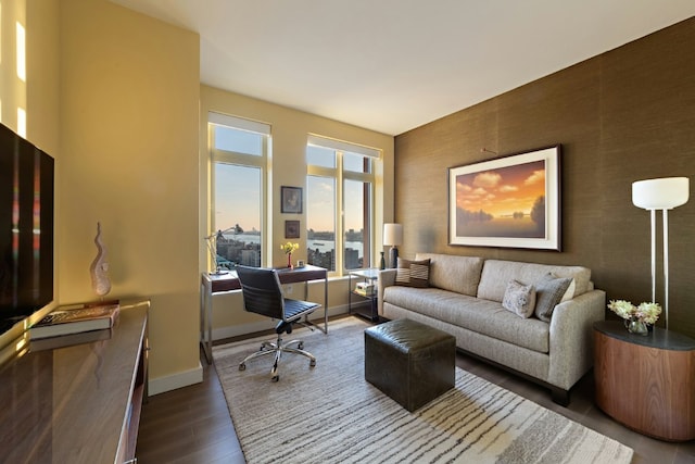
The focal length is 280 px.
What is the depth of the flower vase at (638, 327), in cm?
191.4
